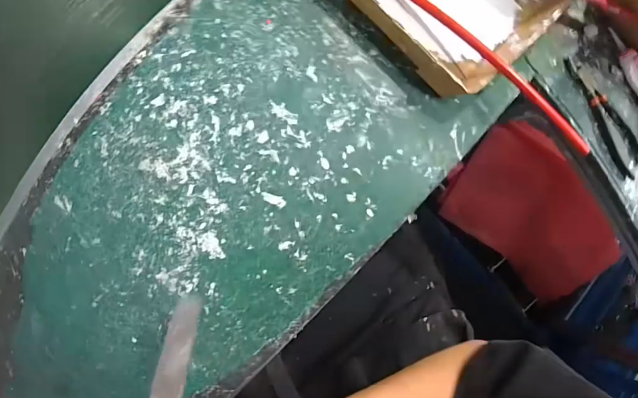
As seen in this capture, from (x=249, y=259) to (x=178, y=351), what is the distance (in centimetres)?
9.5

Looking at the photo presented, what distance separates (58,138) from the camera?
29.3 cm

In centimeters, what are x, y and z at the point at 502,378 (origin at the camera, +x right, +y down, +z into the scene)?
(13.6, 13.1, 24.0)

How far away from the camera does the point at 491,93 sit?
0.33 meters

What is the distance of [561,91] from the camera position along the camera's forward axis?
13.10 inches

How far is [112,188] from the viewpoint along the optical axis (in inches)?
11.68

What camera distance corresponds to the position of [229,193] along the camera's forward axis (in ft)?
1.00

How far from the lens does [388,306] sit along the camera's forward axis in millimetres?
482

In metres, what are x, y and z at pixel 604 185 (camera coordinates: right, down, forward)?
(0.320, -0.022, 0.348)

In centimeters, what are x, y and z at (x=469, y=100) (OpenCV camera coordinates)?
(13.5, -9.2, 32.4)

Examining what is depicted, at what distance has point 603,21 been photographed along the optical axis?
32.4 centimetres

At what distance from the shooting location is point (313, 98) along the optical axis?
31.3cm

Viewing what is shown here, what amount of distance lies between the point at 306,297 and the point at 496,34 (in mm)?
307

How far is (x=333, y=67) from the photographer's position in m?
0.31

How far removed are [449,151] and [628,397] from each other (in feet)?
2.44

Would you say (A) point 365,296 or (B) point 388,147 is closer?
(B) point 388,147

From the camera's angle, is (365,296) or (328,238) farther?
(365,296)

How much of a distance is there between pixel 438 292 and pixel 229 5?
44.1cm

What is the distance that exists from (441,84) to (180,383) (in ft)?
1.08

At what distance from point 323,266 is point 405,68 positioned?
0.18 m
